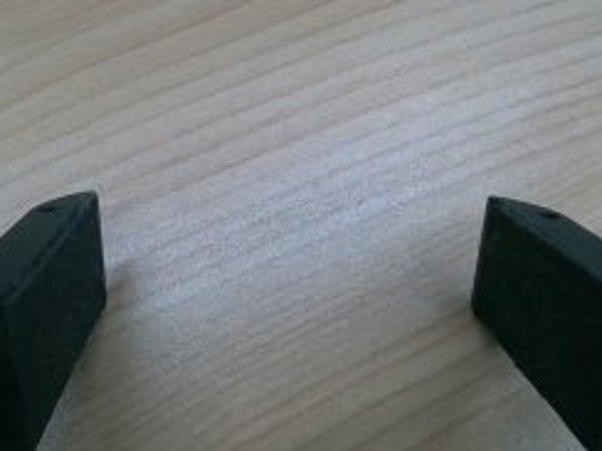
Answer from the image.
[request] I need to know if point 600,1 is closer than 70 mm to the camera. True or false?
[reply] False.
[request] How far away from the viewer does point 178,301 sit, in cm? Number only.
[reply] 10.8
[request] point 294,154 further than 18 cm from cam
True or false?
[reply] False.
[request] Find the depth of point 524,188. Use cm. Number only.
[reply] 12.8
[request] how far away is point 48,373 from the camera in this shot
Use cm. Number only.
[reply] 6.9
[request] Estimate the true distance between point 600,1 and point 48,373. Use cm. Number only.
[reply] 16.8
